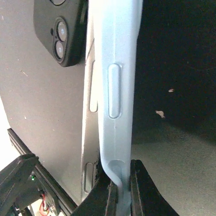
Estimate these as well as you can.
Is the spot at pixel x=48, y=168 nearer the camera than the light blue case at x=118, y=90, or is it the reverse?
The light blue case at x=118, y=90 is closer.
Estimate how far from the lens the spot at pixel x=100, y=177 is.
The camera is 0.072 metres from the spot at pixel x=100, y=177.
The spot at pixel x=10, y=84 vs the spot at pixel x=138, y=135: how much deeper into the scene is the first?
Looks like 0.286 metres.
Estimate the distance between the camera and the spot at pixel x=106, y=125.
Depth: 0.061 metres.
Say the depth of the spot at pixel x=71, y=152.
Roughly 0.255 metres from the viewpoint.
